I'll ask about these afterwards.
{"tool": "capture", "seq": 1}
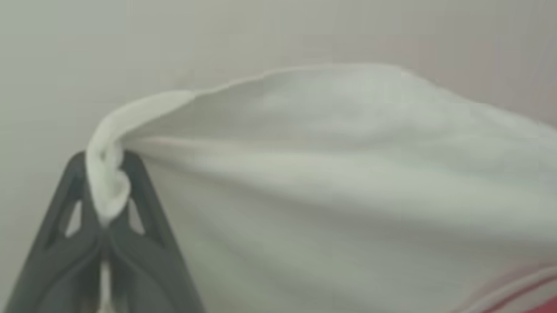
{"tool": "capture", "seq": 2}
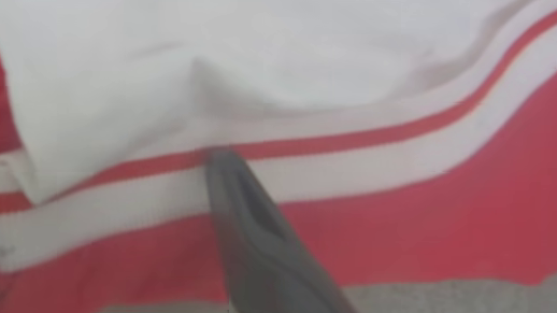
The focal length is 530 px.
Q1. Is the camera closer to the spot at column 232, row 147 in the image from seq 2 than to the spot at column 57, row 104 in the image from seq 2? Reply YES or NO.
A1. NO

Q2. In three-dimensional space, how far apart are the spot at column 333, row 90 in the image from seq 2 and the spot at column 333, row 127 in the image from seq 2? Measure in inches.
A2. 0.3 inches

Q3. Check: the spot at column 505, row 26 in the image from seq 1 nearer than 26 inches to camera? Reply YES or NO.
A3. YES

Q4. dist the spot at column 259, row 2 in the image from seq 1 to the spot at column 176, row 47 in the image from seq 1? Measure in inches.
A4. Approximately 1.6 inches.

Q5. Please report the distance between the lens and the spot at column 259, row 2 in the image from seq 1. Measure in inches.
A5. Estimated at 9.4 inches.

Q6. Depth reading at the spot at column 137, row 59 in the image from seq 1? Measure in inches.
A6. 9.2 inches or so.

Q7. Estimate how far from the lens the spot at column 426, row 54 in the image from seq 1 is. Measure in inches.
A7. Its depth is about 10.7 inches.

